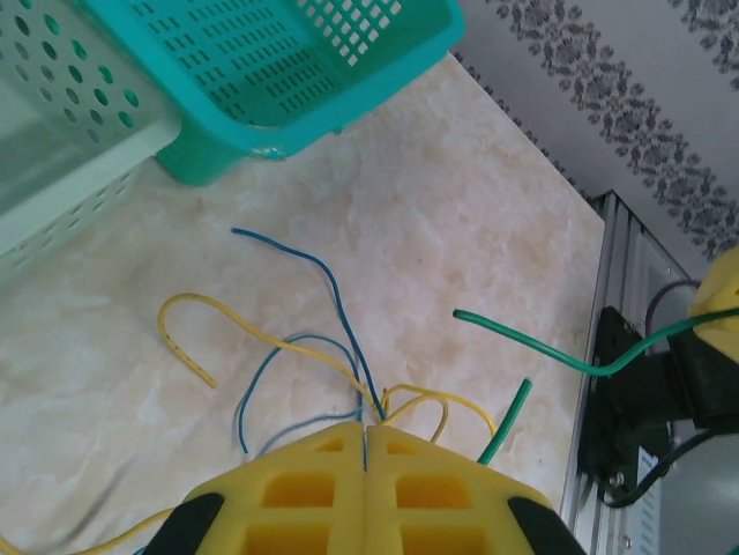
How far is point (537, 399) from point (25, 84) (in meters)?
0.419

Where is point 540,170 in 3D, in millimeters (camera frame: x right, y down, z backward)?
(216, -133, -545)

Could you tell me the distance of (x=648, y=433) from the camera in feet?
1.387

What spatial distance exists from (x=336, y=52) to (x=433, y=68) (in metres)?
0.150

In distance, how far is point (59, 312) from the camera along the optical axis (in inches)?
8.78

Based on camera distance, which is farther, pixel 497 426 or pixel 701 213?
pixel 701 213

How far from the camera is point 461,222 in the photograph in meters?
0.425

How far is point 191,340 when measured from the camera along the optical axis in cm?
25.3

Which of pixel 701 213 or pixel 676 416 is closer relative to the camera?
pixel 676 416

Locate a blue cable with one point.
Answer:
(336, 295)

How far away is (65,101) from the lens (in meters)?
0.230

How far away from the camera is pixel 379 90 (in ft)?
0.829

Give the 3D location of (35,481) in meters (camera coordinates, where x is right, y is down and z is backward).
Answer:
(-0.143, 0.087, -0.196)

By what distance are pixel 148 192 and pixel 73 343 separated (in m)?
0.098

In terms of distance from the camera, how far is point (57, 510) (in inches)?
7.73

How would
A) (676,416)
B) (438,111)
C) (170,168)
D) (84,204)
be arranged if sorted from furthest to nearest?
1. (438,111)
2. (676,416)
3. (170,168)
4. (84,204)

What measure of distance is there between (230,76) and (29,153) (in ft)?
0.479

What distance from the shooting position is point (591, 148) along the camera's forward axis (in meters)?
0.609
